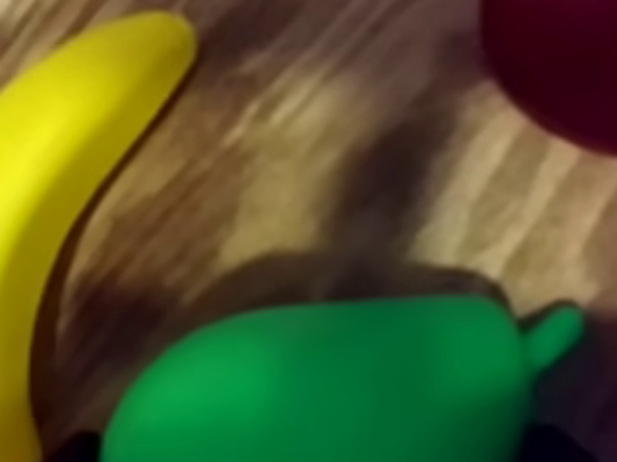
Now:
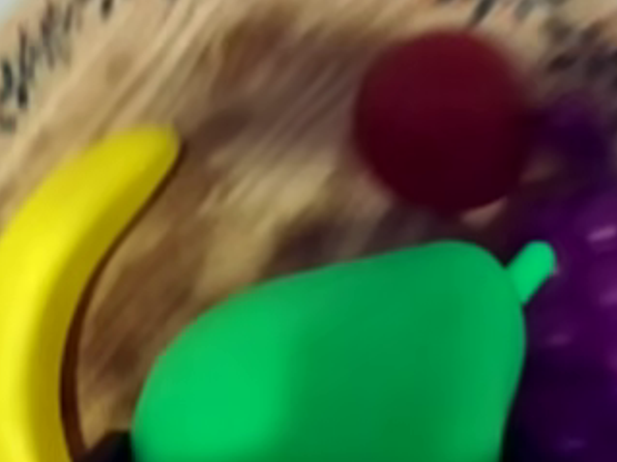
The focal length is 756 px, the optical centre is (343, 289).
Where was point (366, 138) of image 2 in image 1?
[505, 38]
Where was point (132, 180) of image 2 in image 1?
[125, 96]
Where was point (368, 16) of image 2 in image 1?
out of view
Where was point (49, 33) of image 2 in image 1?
out of view
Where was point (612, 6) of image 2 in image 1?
out of view
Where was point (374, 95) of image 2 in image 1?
out of view
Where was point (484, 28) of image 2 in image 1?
out of view
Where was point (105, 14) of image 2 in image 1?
out of view
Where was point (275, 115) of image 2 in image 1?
out of view
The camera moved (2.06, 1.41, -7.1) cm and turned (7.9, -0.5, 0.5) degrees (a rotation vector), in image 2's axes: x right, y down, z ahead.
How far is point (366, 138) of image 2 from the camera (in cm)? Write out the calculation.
Same point in image 1: (505, 38)
Lens distortion: too large to triangulate
Depth by eye: about 18.8 cm
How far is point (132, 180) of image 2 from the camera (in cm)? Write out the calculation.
Same point in image 1: (125, 96)
Lens distortion: too large to triangulate
Depth by eye: about 20.6 cm
